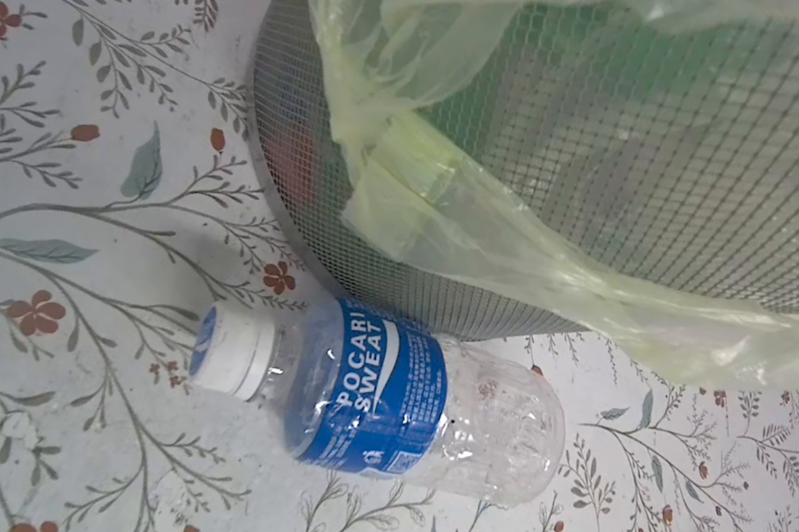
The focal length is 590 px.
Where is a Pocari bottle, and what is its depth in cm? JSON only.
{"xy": [391, 402], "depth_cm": 21.9}
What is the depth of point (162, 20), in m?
0.258
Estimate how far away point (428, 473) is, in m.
0.242
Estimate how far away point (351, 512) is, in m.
0.267
